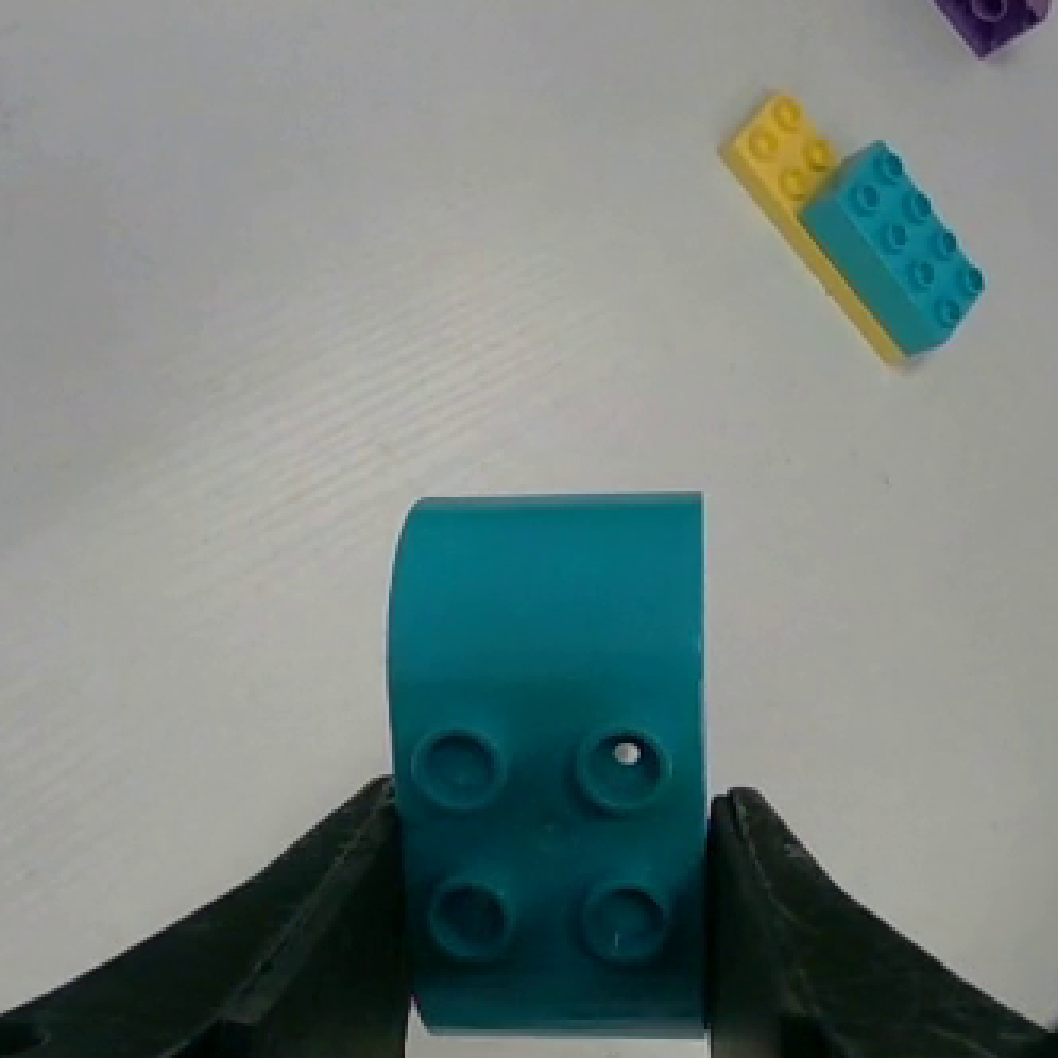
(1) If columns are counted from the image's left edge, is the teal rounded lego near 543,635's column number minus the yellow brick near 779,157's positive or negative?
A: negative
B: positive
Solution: A
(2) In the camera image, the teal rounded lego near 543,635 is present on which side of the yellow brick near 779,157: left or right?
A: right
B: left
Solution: B
